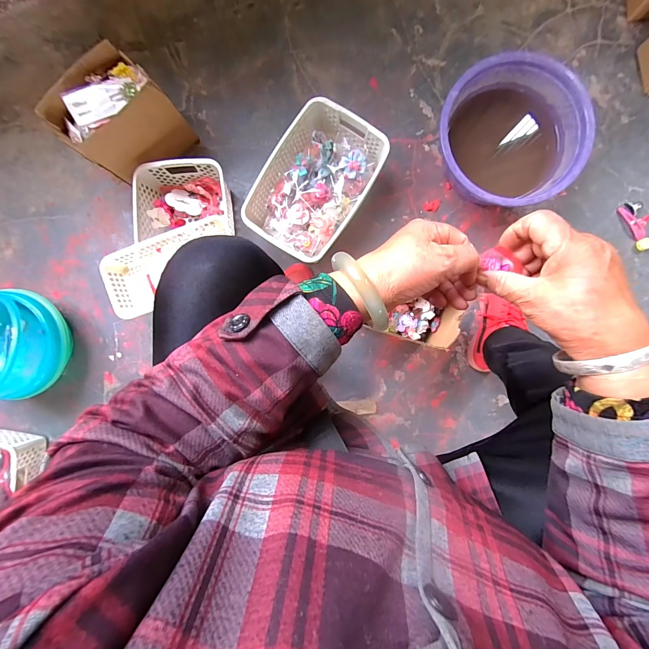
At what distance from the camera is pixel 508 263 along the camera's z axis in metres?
0.277

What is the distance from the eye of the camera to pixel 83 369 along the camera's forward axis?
781mm

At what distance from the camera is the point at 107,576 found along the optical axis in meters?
0.122

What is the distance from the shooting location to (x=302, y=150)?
0.691 m

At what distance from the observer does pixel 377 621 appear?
0.500ft

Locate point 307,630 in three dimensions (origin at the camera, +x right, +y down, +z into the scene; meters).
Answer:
(-0.007, 0.128, 0.131)

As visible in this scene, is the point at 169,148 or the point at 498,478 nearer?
the point at 498,478

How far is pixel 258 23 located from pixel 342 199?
47.9cm

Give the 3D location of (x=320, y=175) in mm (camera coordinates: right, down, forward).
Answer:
(-9, -317, 667)

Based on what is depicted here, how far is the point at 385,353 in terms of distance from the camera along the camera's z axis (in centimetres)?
73.6

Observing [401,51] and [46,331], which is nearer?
[46,331]

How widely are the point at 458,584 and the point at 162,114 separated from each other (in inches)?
32.45

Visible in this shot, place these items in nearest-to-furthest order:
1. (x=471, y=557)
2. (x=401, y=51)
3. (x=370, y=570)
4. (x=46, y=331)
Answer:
(x=370, y=570)
(x=471, y=557)
(x=46, y=331)
(x=401, y=51)

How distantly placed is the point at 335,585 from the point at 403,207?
727mm

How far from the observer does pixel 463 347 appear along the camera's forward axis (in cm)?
72.6

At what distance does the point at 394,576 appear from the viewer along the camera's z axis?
0.174m

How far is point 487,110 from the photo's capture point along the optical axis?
2.416ft

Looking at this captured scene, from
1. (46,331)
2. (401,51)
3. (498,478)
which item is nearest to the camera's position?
(498,478)

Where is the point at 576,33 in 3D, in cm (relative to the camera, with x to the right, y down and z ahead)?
(58.3, -67.3, 72.5)

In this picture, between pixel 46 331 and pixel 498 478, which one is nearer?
pixel 498 478

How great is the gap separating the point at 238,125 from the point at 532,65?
0.629 metres

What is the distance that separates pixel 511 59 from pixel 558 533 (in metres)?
0.793

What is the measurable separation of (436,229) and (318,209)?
0.466 m
